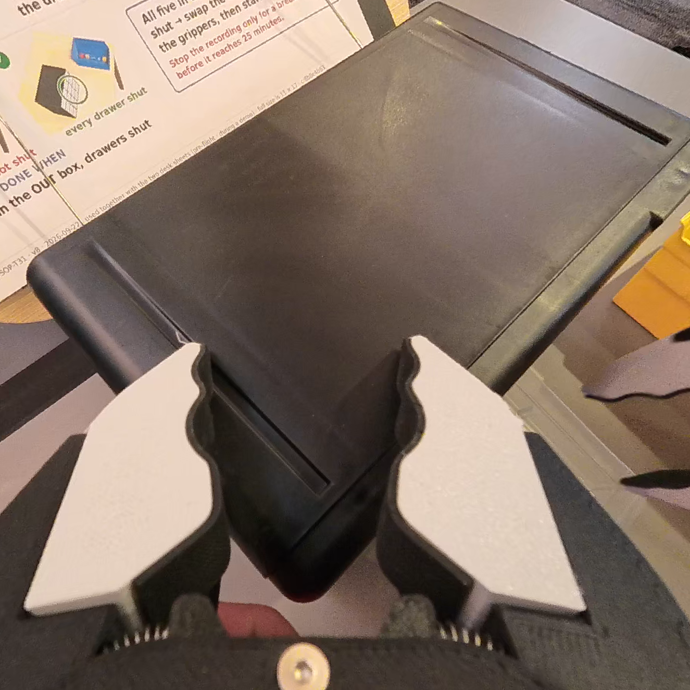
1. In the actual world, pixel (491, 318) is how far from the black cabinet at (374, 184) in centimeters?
7.4 cm
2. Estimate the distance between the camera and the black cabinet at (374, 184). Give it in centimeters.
18.2 cm
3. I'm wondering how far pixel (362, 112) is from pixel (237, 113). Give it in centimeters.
8.6 cm
